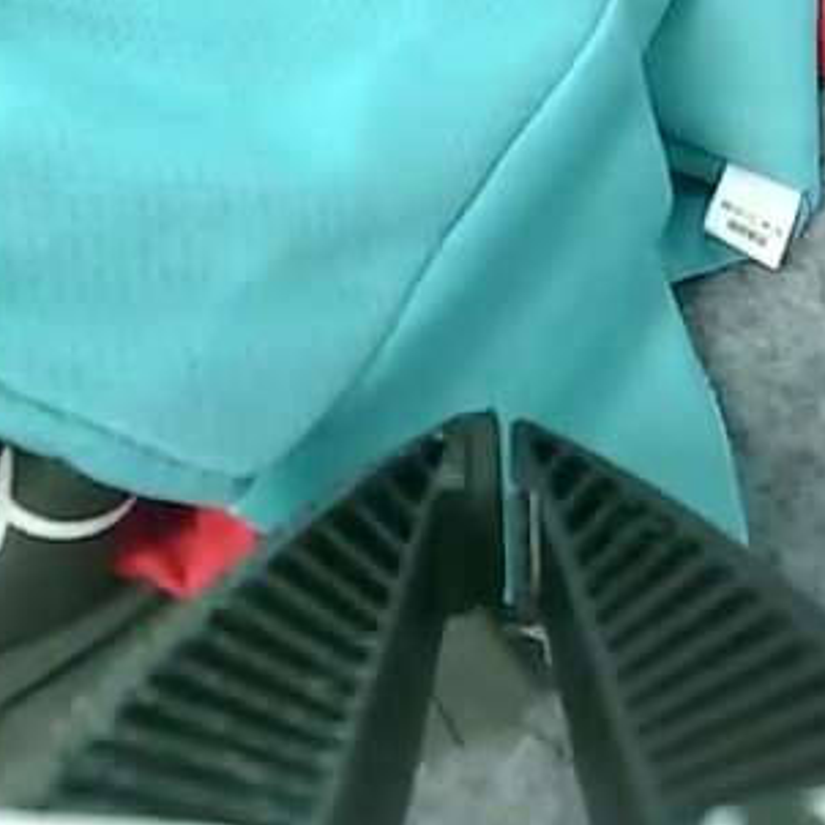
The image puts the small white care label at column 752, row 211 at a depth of 19 centimeters.
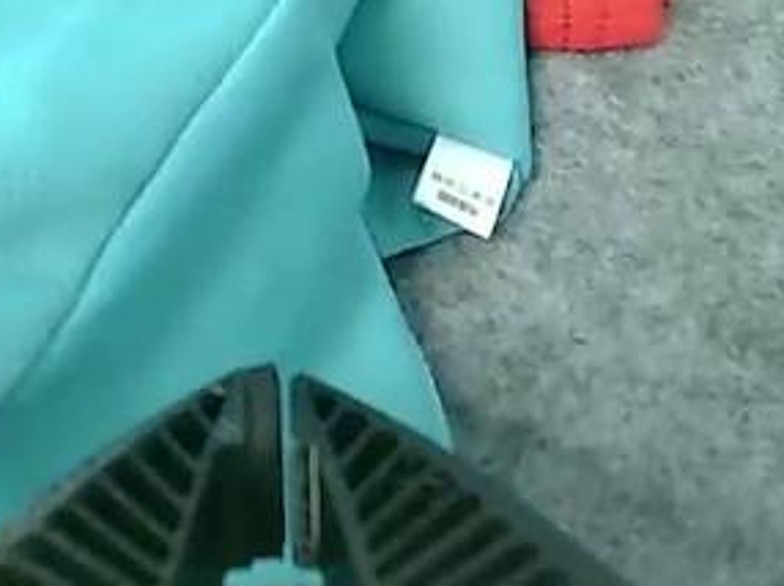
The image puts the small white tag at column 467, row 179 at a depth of 19 centimeters.
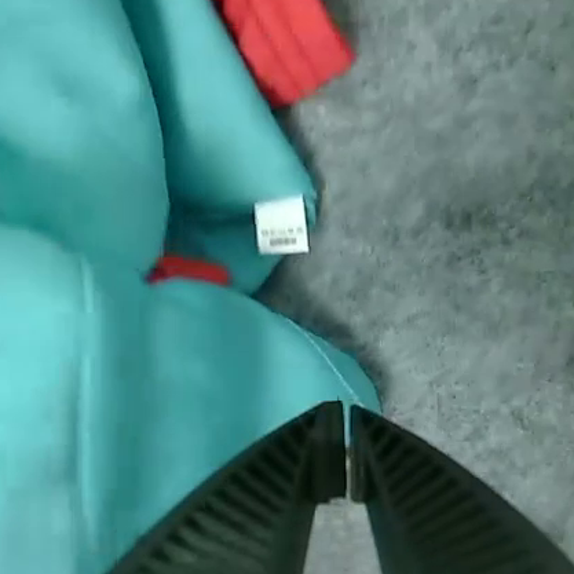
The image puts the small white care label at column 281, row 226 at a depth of 17 centimeters.
